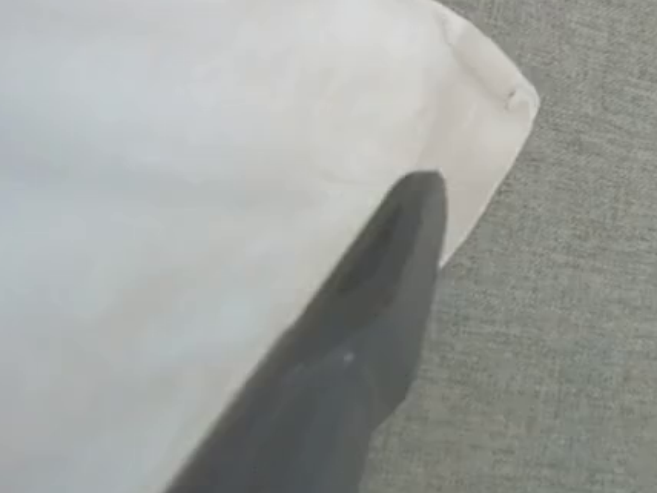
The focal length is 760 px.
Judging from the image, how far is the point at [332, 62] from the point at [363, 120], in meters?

0.012

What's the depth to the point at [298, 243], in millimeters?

146

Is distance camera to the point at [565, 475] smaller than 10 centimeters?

Nope

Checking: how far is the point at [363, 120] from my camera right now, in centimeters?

14.4

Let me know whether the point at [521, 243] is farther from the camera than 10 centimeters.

Yep

